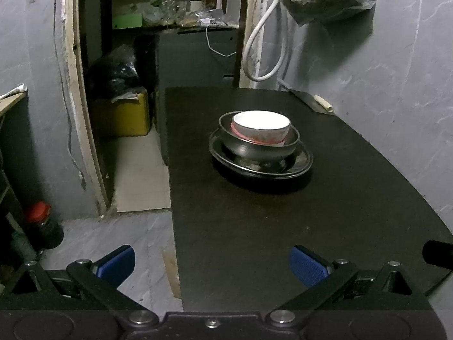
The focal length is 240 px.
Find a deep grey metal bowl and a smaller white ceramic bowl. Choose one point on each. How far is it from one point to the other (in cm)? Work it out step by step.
Deep grey metal bowl: pixel (251, 151), depth ≈ 33.0 cm
Smaller white ceramic bowl: pixel (257, 126), depth ≈ 33.0 cm
Gap in the image plane ≈ 3.7 cm
Depth gap = 33.0 - 33.0 = 0.0 cm
Distance = √(gap in the image plane² + depth gap²) = √(3.7² + 0.0²) = 3.7 cm
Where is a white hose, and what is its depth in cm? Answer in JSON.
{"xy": [269, 11], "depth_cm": 68.1}
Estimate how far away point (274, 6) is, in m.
0.685
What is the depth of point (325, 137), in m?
0.497
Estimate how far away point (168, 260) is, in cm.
102.3
